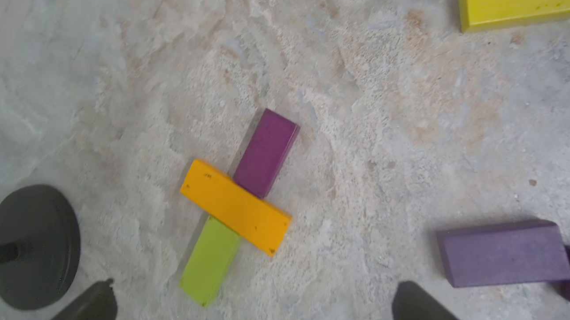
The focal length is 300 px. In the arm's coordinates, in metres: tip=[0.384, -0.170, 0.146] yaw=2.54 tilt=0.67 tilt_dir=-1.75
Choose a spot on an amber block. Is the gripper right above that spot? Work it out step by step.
Amber block: at (235, 207)
Going straight down, the gripper lands at: (313, 218)
Gap right in the image ≈ -0.057 m
Gap up in the image ≈ 0.008 m
Image right, in the arm's axes = (cos(yaw), sin(yaw)) = (cos(2.54), sin(2.54)) = (-0.824, 0.566)
Image up, in the arm's axes = (-sin(yaw), cos(yaw)) = (-0.566, -0.824)
Move = gap right * image right + gap up * image up = -0.057 * (-0.824, 0.566) + 0.008 * (-0.566, -0.824) = (0.042, -0.039) m
Target = tip + move = (0.384, -0.170) + (0.042, -0.039) = (0.426, -0.209) m
Distance to move = sqrt(0.042^2 + (-0.039)^2) = 0.057 m
Lined up (within 0.02 m)? 0.057 >= 0.02, so no
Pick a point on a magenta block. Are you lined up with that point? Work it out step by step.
Magenta block: at (267, 153)
Going straight down, the gripper lands at: (313, 218)
Gap right in the image ≈ -0.031 m
Gap up in the image ≈ 0.045 m
Image right, in the arm's axes = (cos(yaw), sin(yaw)) = (cos(2.54), sin(2.54)) = (-0.824, 0.566)
Image up, in the arm's axes = (-sin(yaw), cos(yaw)) = (-0.566, -0.824)
Move = gap right * image right + gap up * image up = -0.031 * (-0.824, 0.566) + 0.045 * (-0.566, -0.824) = (0.000, -0.055) m
Target = tip + move = (0.384, -0.170) + (0.000, -0.055) = (0.384, -0.225) m
Distance to move = sqrt(0.000^2 + (-0.055)^2) = 0.055 m
Lined up (within 0.02 m)? 0.055 >= 0.02, so no
